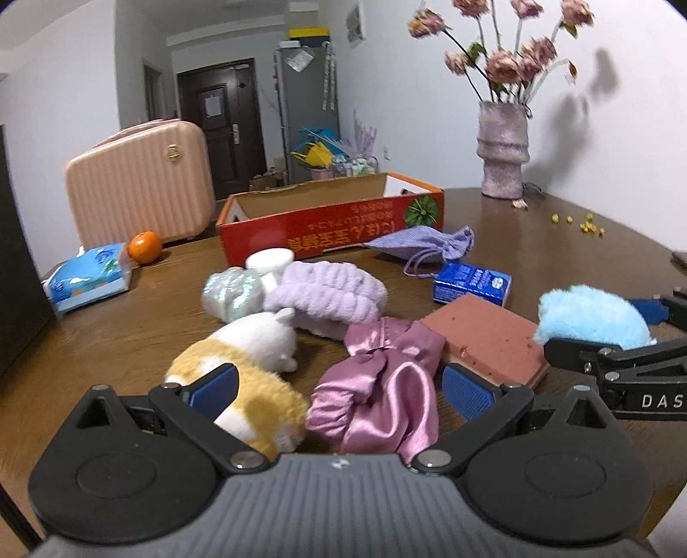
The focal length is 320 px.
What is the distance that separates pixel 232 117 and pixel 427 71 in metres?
3.723

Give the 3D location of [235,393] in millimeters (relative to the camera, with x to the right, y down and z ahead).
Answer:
(-47, 47, 131)

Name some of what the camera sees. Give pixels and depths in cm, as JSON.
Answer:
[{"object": "pink satin scrunchie", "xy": [378, 386], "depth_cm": 16.4}]

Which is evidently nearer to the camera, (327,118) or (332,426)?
(332,426)

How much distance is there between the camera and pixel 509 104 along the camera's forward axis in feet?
1.845

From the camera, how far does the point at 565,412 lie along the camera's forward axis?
0.226 ft

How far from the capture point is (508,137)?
60.0cm

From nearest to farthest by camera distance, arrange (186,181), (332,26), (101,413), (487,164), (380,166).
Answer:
1. (101,413)
2. (186,181)
3. (487,164)
4. (380,166)
5. (332,26)

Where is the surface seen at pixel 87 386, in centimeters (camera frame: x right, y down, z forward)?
(-25.0, 9.8, 23.1)

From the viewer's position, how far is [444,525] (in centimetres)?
4.0

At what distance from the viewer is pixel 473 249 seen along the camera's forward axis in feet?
1.421

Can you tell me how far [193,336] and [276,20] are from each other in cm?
477.5

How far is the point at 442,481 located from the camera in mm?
52

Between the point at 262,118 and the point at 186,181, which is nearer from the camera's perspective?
the point at 186,181

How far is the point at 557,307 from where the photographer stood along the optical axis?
6.41 inches

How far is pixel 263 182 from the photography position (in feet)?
13.335

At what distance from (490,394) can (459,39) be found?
52.69 inches

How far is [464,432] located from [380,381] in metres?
0.099
